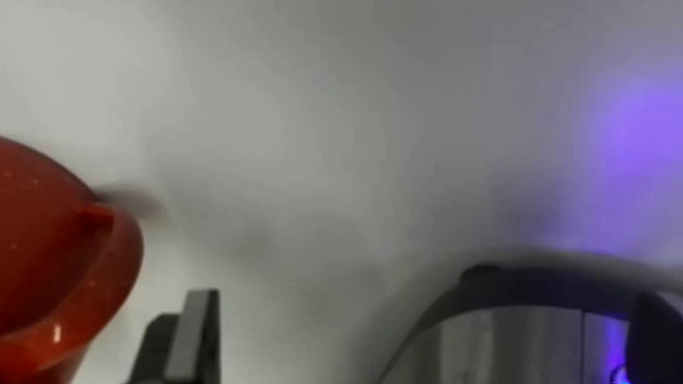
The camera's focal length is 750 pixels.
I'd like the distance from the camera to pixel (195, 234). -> ~216 mm
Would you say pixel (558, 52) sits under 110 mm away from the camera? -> no
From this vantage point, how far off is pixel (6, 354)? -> ~166 mm
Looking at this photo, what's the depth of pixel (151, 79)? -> ~181 mm
